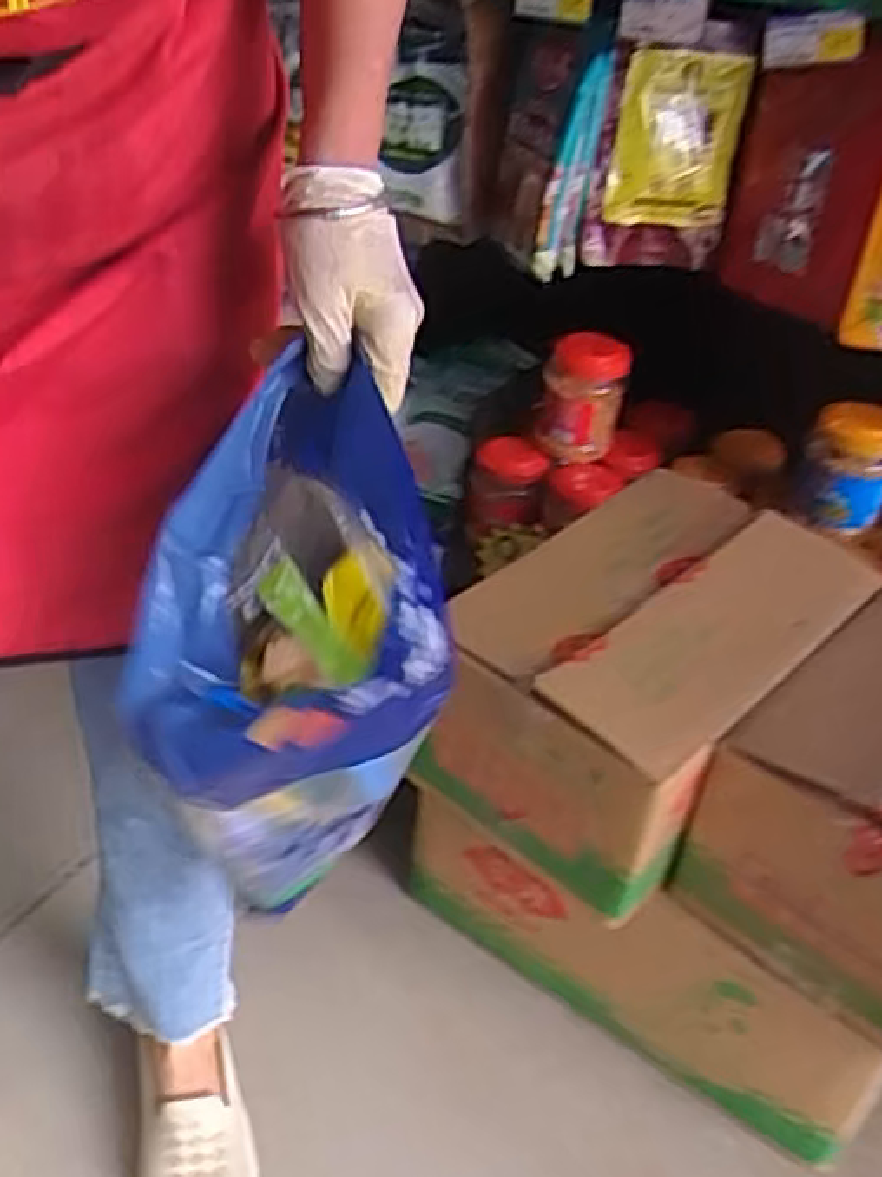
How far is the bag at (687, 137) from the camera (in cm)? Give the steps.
Edges: (694, 49), (660, 226)
Physical span: about 18.4 cm
Apparent span = sqrt((694 - 660)^2 + (226 - 49)^2) = 180 px
Focal length: about 1070 px
Depth = focal length * physical span / apparent span = 1070 * 18.4 / 180 = 109.4 cm
